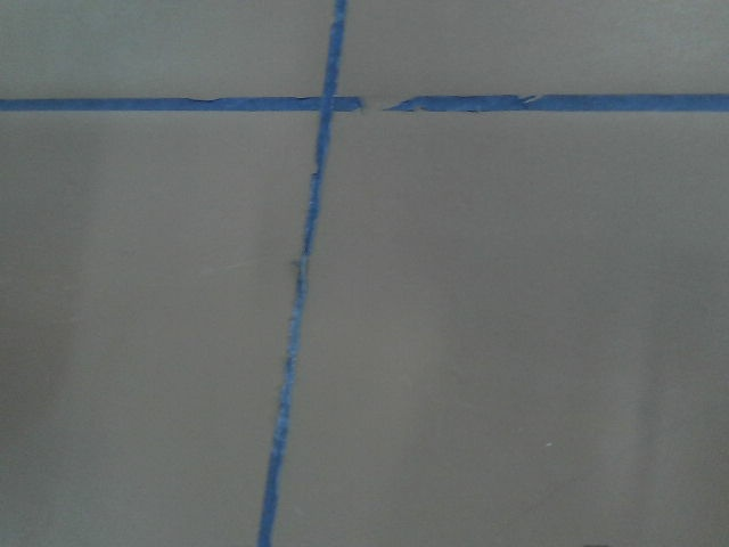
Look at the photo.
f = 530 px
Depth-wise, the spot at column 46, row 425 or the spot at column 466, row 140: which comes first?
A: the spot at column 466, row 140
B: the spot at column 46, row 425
A
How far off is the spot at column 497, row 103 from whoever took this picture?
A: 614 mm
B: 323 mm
B
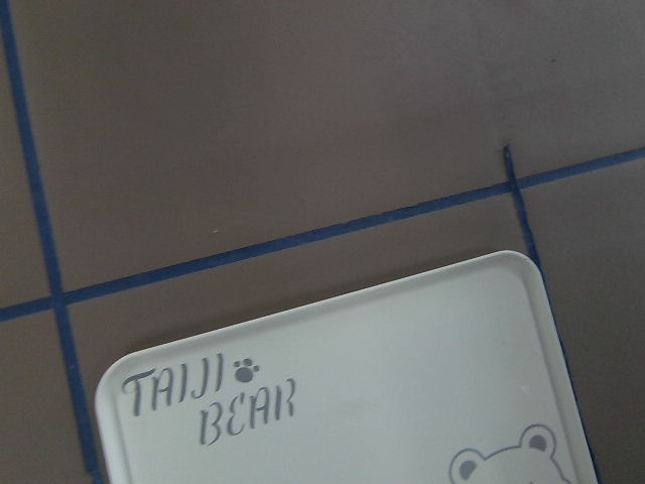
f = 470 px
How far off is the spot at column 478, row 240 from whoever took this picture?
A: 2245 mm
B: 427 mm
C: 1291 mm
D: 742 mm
B
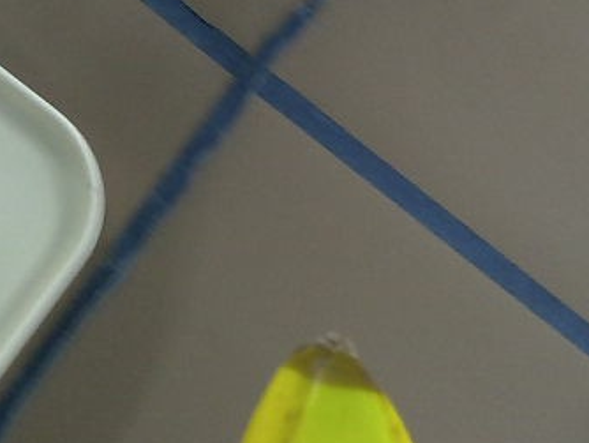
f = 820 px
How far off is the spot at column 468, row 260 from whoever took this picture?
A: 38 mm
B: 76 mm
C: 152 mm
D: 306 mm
D
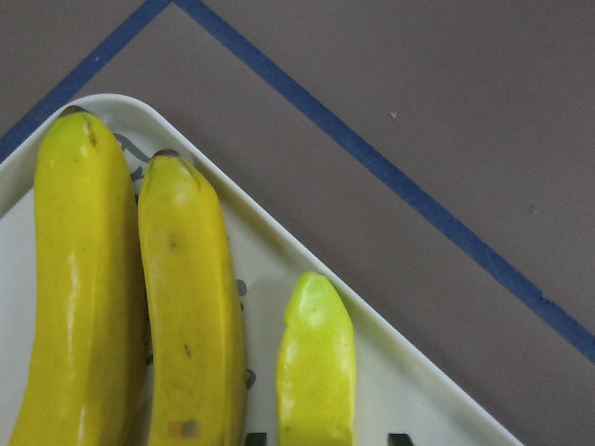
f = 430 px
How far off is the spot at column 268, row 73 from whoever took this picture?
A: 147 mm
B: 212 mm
B
